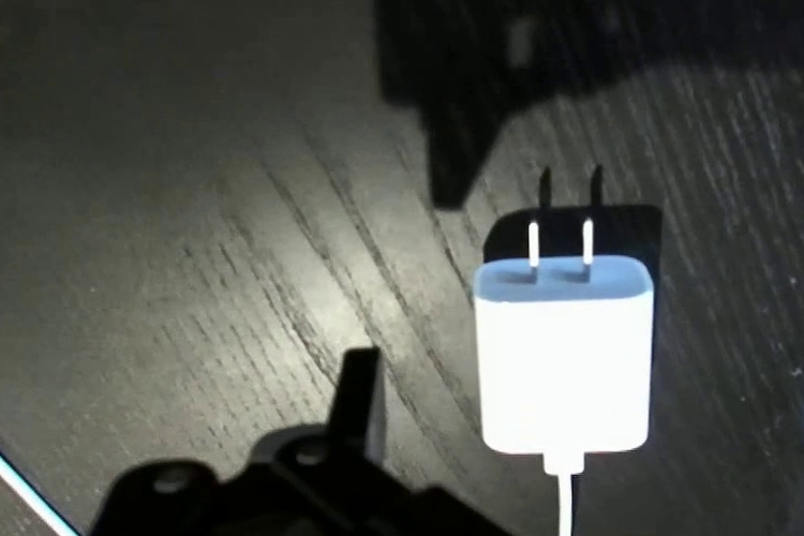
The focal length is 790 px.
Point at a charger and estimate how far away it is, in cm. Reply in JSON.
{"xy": [562, 307], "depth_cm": 19.2}
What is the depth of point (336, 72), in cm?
19.4
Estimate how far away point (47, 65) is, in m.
0.197
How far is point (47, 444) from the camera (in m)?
0.244
